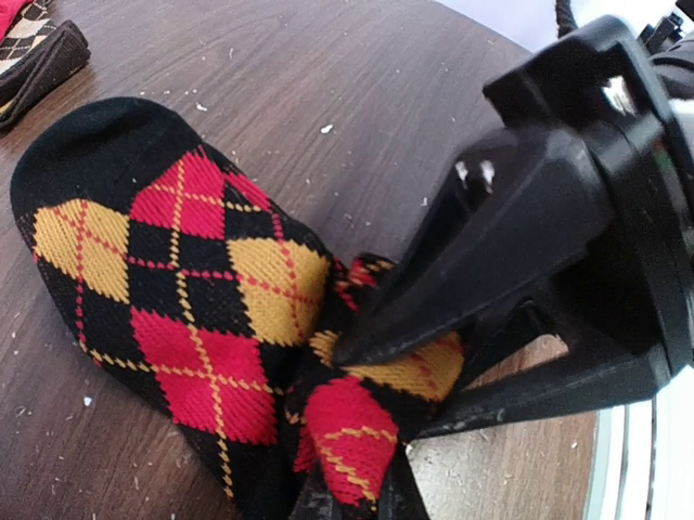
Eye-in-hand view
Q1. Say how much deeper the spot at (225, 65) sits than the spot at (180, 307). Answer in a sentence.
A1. Compared with the spot at (180, 307), the spot at (225, 65) is farther from the lens by 9.4 centimetres.

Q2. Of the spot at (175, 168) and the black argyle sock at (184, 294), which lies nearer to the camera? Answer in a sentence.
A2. Comparing how far the spot at (175, 168) and the black argyle sock at (184, 294) are from the camera, the nearer is the black argyle sock at (184, 294).

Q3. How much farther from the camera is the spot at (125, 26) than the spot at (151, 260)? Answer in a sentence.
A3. Subtracting the depth of the spot at (151, 260) from that of the spot at (125, 26) gives 9.2 centimetres.

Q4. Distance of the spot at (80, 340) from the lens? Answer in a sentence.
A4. In this image, the depth of the spot at (80, 340) is roughly 8.2 centimetres.

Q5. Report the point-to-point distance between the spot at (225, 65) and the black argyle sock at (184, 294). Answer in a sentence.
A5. In the real scene, the spot at (225, 65) and the black argyle sock at (184, 294) are separated by 16.4 centimetres, point to point.

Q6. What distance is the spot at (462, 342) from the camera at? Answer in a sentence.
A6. From where the picture was taken, the spot at (462, 342) is about 10.5 centimetres away.

